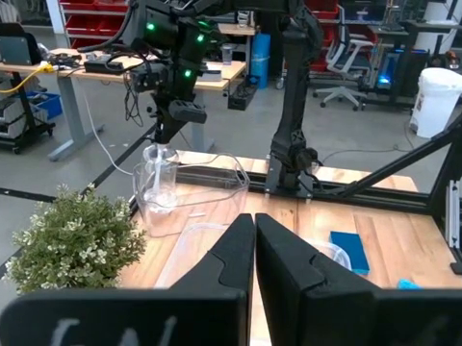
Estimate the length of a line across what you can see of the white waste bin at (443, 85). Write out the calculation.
Actual span ≈ 67.0 cm
Opposite edges: (418, 135), (450, 70)
Span in pixels = √((450 − 418)² + (135 − 70)²) = 72 px
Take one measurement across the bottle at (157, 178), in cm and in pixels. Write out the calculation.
Actual span ≈ 6.8 cm
Opposite edges: (145, 178), (175, 178)
Span in pixels = 175 − 145 = 30 px
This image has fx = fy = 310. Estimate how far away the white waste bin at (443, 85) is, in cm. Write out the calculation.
Depth = focal length × actual span ÷ span in pixels = 310 × 67.0 ÷ 72 = 288.5 cm
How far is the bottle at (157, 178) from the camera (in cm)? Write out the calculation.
Depth = focal length × actual span ÷ span in pixels = 310 × 6.8 ÷ 30 = 70.3 cm
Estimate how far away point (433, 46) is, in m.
3.48
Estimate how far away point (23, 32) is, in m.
2.19
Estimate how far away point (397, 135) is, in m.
3.17
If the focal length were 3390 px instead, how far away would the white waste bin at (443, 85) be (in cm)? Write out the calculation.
Depth = focal length × actual span ÷ span in pixels = 3390 × 67.0 ÷ 72 = 3154.6 cm
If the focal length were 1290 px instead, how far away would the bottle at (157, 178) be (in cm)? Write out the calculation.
Depth = focal length × actual span ÷ span in pixels = 1290 × 6.8 ÷ 30 = 292.4 cm
